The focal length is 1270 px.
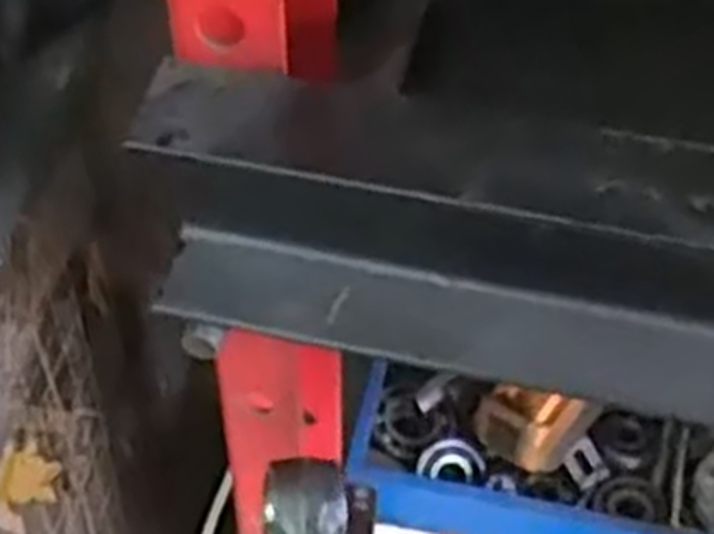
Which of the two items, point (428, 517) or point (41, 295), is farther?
point (428, 517)

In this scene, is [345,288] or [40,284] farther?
[40,284]

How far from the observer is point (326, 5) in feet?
2.002

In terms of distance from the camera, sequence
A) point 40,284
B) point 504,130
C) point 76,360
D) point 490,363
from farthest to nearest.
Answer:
point 76,360 > point 40,284 > point 490,363 > point 504,130

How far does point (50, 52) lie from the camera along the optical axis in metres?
0.734

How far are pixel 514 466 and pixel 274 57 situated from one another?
0.528 metres

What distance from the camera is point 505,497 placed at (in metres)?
0.999

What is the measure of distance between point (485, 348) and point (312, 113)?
13.3 centimetres

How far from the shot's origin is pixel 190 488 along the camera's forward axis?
1147 mm

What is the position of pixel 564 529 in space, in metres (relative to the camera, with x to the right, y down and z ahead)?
(0.159, 0.202, 1.001)

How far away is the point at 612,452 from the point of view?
98.8cm

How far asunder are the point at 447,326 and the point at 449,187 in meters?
0.104

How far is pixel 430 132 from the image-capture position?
0.510m

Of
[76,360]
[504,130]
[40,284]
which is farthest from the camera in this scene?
[76,360]

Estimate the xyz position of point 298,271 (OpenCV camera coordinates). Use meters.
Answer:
(-0.028, 0.002, 0.609)

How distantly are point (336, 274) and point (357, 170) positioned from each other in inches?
4.75

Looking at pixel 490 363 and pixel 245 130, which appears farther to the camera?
pixel 490 363

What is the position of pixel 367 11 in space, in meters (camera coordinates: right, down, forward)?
(0.005, -0.124, 0.612)

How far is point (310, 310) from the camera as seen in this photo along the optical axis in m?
0.595

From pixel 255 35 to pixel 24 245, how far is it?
25.1cm

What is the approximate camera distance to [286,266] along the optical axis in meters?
0.611

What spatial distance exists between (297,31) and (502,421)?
435 mm

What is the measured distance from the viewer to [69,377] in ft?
2.674
